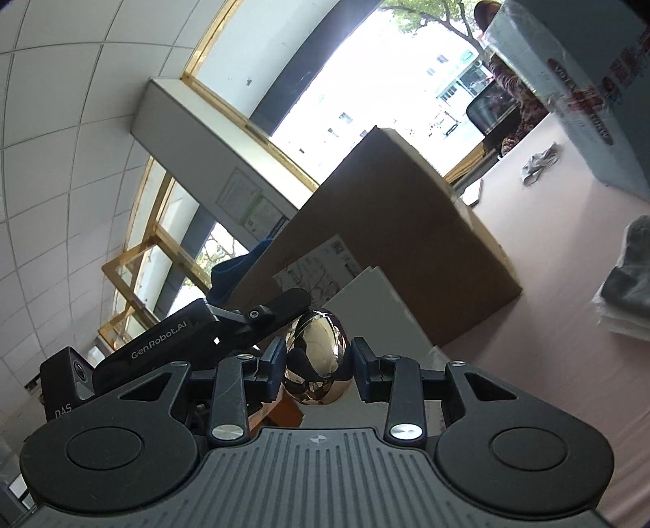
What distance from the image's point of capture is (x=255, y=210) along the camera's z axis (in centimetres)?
179.4

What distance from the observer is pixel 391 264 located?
0.35 metres

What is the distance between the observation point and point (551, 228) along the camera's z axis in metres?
0.37

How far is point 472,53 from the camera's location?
2385 millimetres

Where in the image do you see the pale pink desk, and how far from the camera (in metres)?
[548, 284], 0.307 metres

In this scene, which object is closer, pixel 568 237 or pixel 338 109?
pixel 568 237

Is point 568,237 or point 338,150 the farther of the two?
point 338,150

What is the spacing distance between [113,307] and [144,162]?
2506 millimetres

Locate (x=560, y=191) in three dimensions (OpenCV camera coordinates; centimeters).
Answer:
(43.6, -14.6, 40.3)

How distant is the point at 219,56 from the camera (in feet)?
6.88

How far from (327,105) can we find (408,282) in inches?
133.80

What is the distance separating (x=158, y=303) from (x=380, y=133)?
4379 millimetres

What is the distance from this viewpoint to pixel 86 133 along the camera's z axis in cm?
145.6

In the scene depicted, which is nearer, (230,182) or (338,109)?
(230,182)

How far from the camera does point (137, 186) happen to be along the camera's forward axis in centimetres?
249.7

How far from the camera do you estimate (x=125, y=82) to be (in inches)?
56.09

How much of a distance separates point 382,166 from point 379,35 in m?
3.48

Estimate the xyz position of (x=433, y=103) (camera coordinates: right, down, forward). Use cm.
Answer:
(129.0, -189.1, 283.4)
